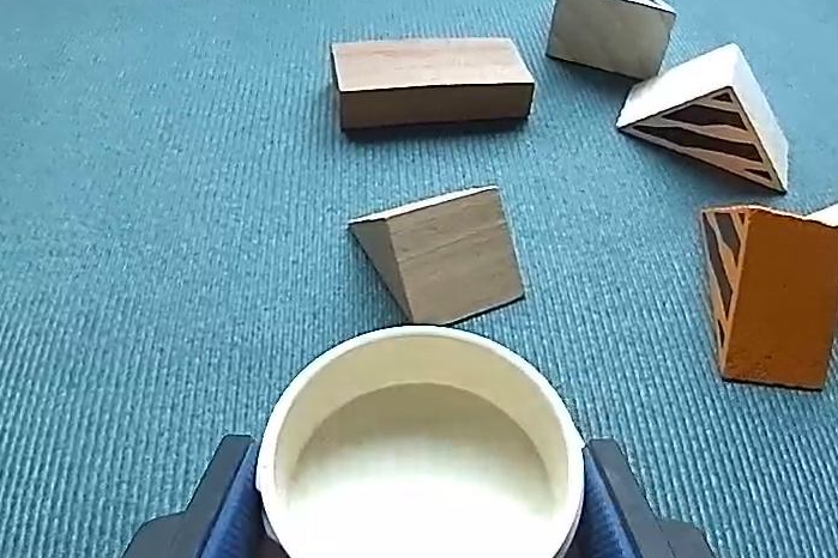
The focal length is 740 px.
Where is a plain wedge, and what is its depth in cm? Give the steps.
Position in the image: (442, 255)
Opposite edges: (379, 277), (512, 241)
Span in the image = sqrt((512 - 379)^2 + (277 - 241)^2) = 138 px
Physical span ≈ 3.2 cm
Distance = focal length * physical span / span in the image = 740 * 3.2 / 138 = 17.2 cm
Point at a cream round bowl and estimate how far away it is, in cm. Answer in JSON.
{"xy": [420, 504], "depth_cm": 11.7}
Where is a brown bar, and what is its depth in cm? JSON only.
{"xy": [433, 83], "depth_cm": 21.1}
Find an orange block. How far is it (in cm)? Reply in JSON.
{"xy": [773, 293], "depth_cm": 16.0}
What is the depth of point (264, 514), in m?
0.11
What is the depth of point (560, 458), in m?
0.11
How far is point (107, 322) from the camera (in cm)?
16.1
